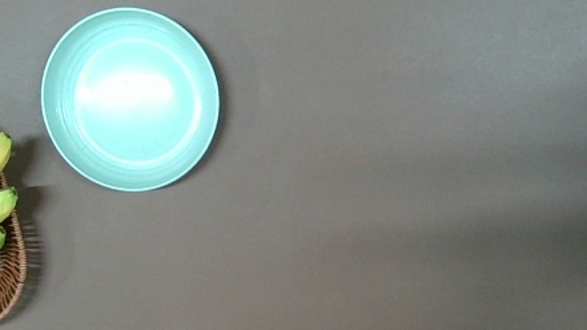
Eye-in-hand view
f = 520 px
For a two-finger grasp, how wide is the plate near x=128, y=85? 7.7 in
